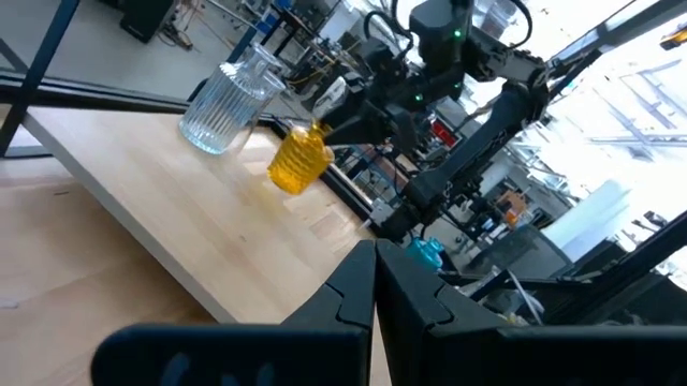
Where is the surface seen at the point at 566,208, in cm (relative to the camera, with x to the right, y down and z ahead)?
(230.8, 13.2, 360.5)

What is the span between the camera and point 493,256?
3025 millimetres

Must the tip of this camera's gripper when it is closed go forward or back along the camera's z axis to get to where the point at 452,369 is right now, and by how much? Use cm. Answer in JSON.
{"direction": "back", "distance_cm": 6.0}

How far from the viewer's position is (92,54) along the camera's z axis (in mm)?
2318

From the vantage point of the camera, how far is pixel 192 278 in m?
0.248

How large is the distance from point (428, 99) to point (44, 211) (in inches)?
16.72

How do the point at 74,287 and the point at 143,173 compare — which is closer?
the point at 74,287

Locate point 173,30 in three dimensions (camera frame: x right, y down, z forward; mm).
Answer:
(-1790, -1721, 3579)

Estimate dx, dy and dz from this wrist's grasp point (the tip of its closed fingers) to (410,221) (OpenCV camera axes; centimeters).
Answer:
(13.1, 3.6, 64.5)

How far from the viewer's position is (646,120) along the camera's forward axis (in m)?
3.370

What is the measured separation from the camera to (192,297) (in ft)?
0.954

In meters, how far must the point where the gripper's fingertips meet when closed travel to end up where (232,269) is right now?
0.205

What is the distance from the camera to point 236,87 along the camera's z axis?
1.217 ft

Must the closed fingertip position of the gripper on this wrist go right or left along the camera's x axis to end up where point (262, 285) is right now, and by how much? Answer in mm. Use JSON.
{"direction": "left", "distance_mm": 80}

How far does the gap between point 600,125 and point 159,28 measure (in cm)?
450.4

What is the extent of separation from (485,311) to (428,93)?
442 millimetres

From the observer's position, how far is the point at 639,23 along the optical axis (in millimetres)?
2047

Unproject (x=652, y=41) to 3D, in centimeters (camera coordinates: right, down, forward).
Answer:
(247.9, -125.2, 278.2)

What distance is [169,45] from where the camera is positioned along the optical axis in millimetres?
3492

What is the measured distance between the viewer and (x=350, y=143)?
0.463 meters

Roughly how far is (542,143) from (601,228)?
1.059 metres

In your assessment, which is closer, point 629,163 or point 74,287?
point 74,287

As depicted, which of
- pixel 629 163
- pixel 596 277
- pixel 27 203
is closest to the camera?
pixel 27 203

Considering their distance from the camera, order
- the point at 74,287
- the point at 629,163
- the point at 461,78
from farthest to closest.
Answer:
the point at 629,163 → the point at 461,78 → the point at 74,287

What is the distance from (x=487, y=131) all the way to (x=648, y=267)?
1.249 feet

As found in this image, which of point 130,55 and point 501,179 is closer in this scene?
point 130,55

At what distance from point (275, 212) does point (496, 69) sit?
35.8cm
